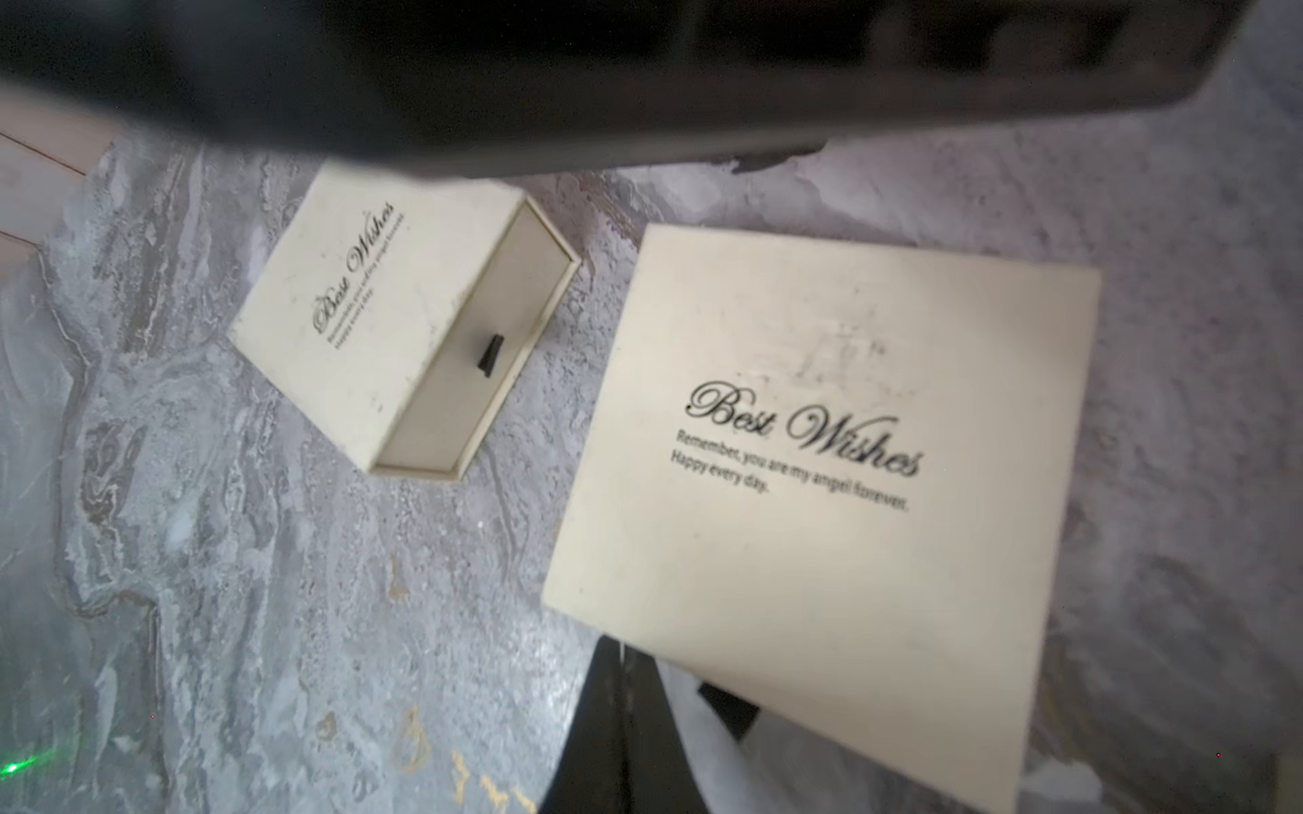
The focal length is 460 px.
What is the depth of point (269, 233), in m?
0.207
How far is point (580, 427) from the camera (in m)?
0.135
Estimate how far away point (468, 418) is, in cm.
13.8
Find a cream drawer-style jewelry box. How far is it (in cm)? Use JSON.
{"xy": [414, 281], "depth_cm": 12.2}
